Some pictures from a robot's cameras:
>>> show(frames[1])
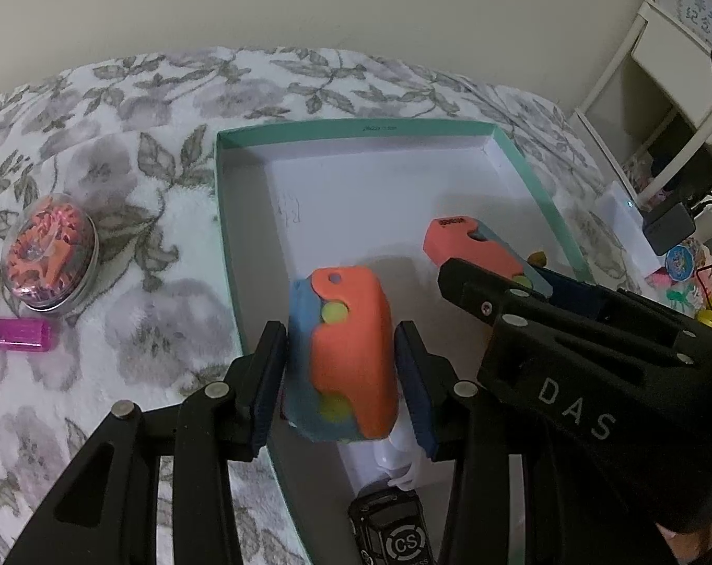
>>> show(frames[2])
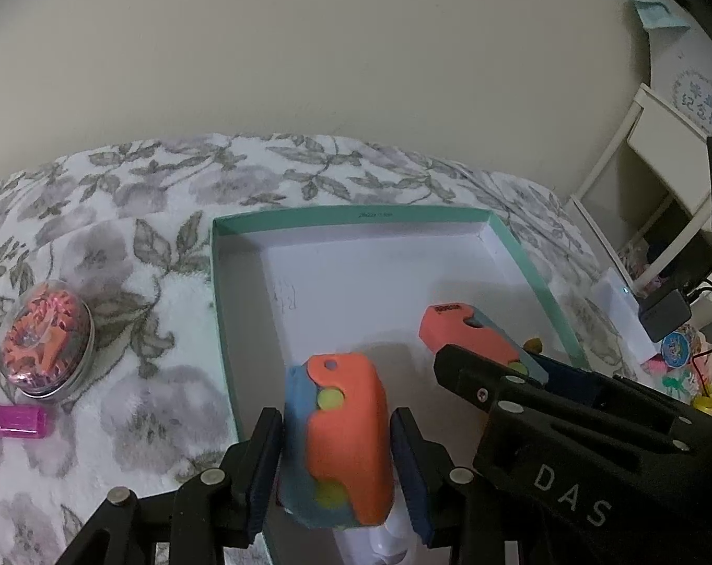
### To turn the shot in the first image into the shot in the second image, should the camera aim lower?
No

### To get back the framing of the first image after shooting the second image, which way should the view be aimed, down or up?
Down

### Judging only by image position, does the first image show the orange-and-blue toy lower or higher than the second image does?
Higher

